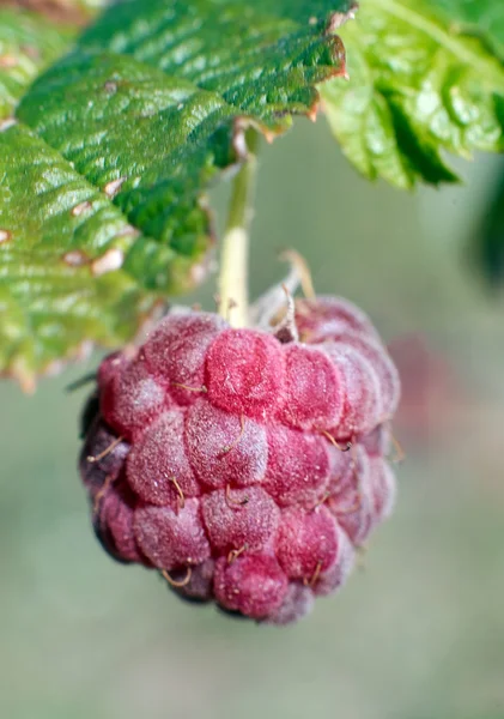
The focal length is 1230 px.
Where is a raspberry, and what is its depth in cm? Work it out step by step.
Location: (244, 455)
Endpoints: (96, 532), (395, 376)
Size in pixels = √((395 - 96)² + (532 - 376)²) = 337 px
Real size ≈ 1.7 cm
Distance from the camera = focal length × real size / size in pixels = 1230 × 1.7 / 337 = 6.2 cm
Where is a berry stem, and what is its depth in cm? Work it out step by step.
Location: (238, 240)
Endpoints: (231, 324), (250, 130)
Size in pixels = √((250 - 231)² + (324 - 130)²) = 195 px
Real size ≈ 1.1 cm
Distance from the camera = focal length × real size / size in pixels = 1230 × 1.1 / 195 = 6.9 cm
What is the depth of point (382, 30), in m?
0.072
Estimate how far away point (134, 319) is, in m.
0.052
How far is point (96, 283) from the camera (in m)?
0.054
